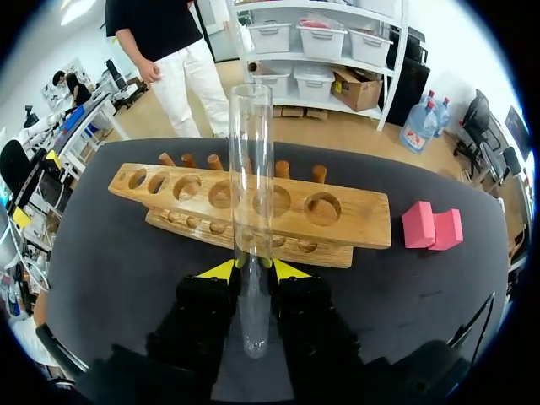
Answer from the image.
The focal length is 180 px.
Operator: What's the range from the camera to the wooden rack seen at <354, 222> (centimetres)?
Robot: ~8.8 centimeters
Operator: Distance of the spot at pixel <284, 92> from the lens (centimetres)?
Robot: ~125.2 centimeters
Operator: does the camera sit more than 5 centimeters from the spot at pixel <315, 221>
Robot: Yes
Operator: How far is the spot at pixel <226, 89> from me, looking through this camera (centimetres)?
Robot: ~185.9 centimeters
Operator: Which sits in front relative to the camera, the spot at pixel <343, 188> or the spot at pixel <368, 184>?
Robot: The spot at pixel <343, 188>
